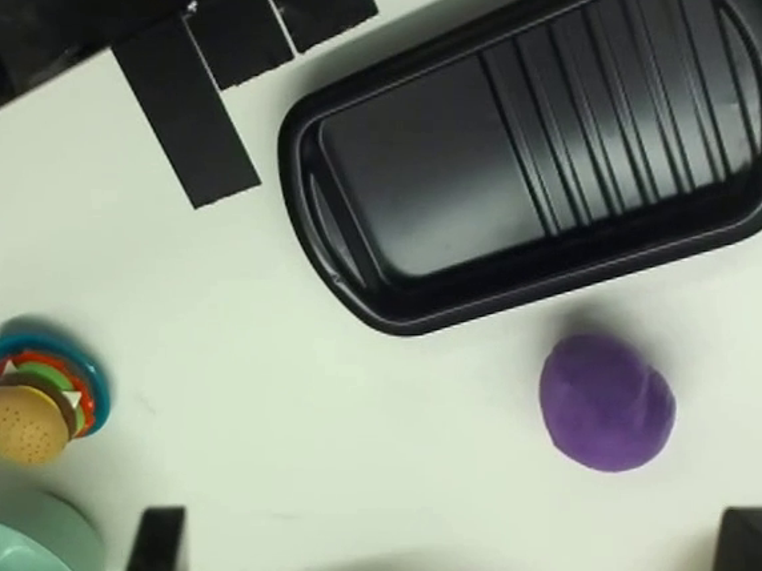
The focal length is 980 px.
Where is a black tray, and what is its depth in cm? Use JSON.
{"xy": [561, 149], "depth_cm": 51.9}
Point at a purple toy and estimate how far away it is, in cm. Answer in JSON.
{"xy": [608, 406], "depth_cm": 54.0}
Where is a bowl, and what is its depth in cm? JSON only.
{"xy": [4, 559], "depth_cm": 83.4}
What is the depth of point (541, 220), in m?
0.545
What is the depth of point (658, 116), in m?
0.493
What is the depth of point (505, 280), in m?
0.551
